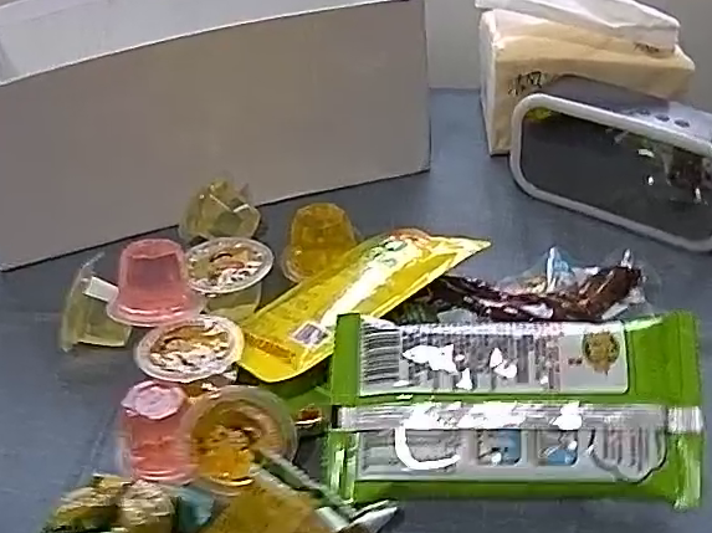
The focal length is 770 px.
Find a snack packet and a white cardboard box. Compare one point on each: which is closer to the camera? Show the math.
Snack packet: at (291, 334), depth ≈ 33.5 cm
White cardboard box: at (270, 65), depth ≈ 40.7 cm
Depths: 33.5 < 40.7
Closer to the camera: snack packet
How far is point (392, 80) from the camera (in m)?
0.431
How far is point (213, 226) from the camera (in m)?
0.428
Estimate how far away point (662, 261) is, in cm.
39.1
